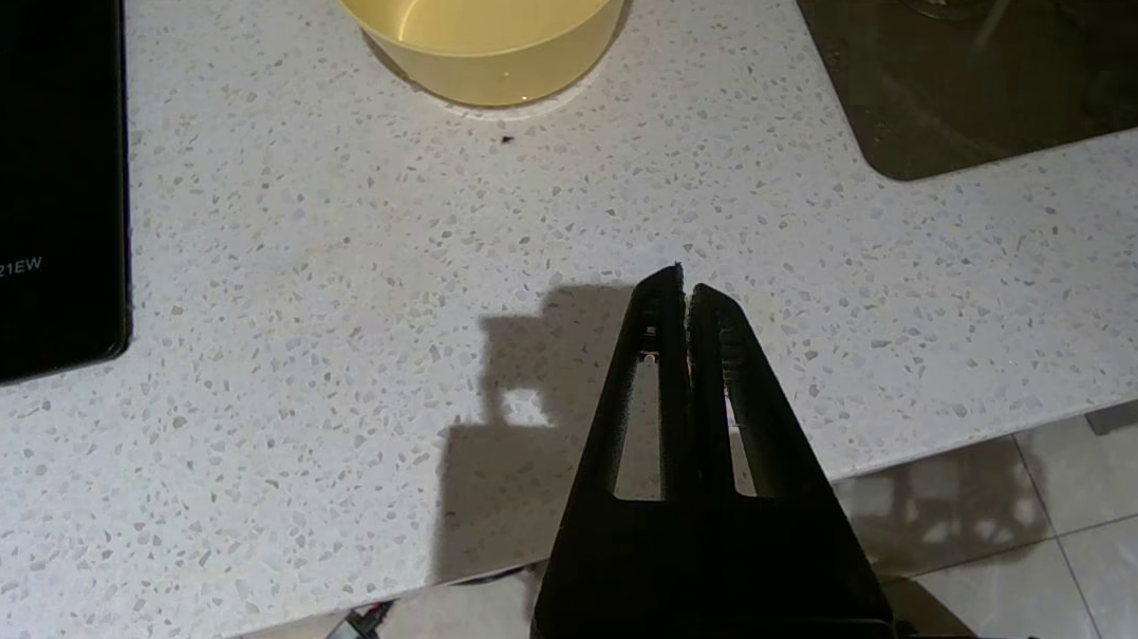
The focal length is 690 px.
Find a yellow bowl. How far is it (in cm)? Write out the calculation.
Position in the image: (487, 11)
Endpoints: (357, 21), (617, 21)
Size in the image = 617 - 357 = 260 px
True size ~ 10.2 cm
Depth = focal length * true size / size in the image = 690 * 10.2 / 260 = 27.1 cm
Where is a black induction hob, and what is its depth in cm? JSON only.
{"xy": [32, 187], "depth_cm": 27.0}
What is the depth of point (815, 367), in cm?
24.4
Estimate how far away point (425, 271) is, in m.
0.26
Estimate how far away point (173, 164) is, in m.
0.28
